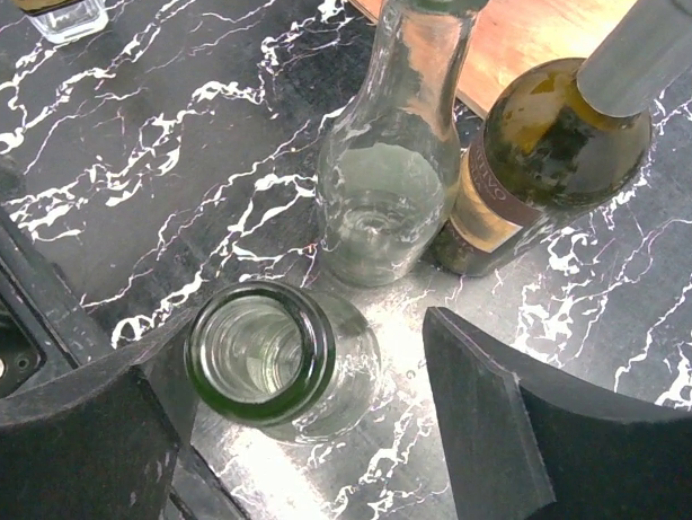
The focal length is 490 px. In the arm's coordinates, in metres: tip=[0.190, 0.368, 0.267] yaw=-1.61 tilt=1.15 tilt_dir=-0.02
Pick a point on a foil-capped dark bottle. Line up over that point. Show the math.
Foil-capped dark bottle: pixel (549, 138)
Going straight down, the gripper lands at: (315, 316)
Gap right in the picture ≈ 0.100 m
Gap up in the picture ≈ 0.082 m
Picture right, in the arm's axes = (cos(yaw), sin(yaw)) = (cos(-1.61), sin(-1.61)) = (-0.039, -0.999)
Picture up, in the arm's axes = (-sin(yaw), cos(yaw)) = (0.999, -0.039)
Move = gap right * picture right + gap up * picture up = 0.100 * (-0.039, -0.999) + 0.082 * (0.999, -0.039) = (0.078, -0.103) m
Goal = tip + move = (0.190, 0.368) + (0.078, -0.103) = (0.268, 0.265) m
Distance to move = sqrt(0.078^2 + (-0.103)^2) = 0.129 m
Lined up to begin with (within 0.02 m)? 0.129 >= 0.02, so no
